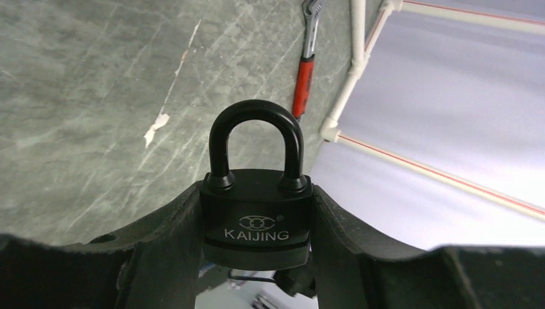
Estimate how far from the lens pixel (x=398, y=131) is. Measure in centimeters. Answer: 77
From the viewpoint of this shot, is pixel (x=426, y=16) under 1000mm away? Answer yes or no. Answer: yes
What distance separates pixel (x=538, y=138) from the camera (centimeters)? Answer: 66
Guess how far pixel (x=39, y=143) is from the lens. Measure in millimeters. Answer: 162
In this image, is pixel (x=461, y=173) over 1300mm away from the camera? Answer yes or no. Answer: no
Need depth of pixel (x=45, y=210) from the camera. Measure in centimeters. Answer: 18
